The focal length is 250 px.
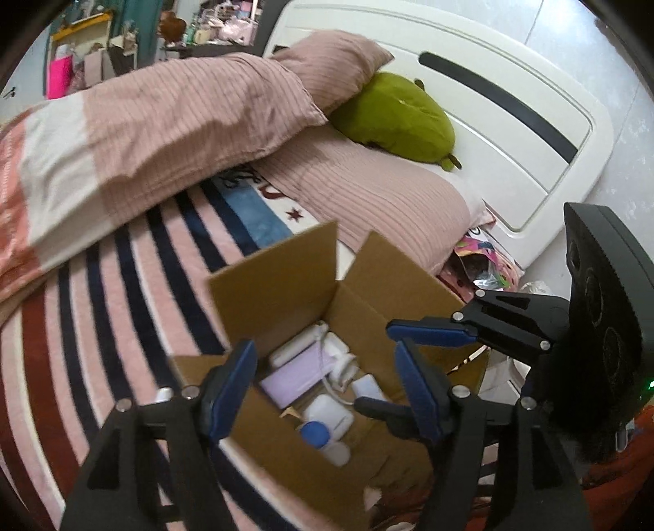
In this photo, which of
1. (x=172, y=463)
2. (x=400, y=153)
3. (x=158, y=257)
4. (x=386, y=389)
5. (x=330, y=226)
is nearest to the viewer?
(x=172, y=463)

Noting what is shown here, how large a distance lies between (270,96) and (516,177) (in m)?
0.613

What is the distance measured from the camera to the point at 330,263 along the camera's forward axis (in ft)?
0.779

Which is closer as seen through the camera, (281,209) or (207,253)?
(207,253)

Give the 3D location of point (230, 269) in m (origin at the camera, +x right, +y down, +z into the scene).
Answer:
(-0.061, -0.005, 0.152)

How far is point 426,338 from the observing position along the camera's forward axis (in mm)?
151

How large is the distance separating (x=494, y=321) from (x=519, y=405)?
0.078 m

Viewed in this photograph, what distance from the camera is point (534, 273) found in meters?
0.568

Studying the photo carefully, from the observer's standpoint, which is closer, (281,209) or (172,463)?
(172,463)

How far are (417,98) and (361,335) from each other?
22.55 inches

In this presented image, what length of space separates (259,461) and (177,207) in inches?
18.06

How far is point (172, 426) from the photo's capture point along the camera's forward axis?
5.6 centimetres

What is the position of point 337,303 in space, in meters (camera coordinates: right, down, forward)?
(0.012, 0.030, 0.278)

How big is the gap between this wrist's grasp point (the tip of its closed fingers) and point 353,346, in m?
0.172

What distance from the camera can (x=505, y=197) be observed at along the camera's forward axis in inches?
20.43

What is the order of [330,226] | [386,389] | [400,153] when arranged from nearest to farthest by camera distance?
1. [330,226]
2. [386,389]
3. [400,153]

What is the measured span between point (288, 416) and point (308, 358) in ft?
0.231

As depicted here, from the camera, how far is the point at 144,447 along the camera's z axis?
0.174ft

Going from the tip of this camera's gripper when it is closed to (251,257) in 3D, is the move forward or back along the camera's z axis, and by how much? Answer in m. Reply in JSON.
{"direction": "forward", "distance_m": 0.032}

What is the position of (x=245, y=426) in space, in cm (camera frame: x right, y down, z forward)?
(-4.5, 8.4, 11.7)

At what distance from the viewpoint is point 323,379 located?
0.852 ft

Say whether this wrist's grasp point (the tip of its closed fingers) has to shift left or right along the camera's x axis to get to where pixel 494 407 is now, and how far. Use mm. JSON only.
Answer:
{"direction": "right", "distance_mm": 64}

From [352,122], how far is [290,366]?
0.561 m

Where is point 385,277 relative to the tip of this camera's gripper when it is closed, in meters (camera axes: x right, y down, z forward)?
(0.054, -0.034, 0.095)

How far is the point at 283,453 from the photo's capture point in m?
0.116

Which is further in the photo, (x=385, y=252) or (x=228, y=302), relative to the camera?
(x=385, y=252)

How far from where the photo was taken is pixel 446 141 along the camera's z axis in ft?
1.624
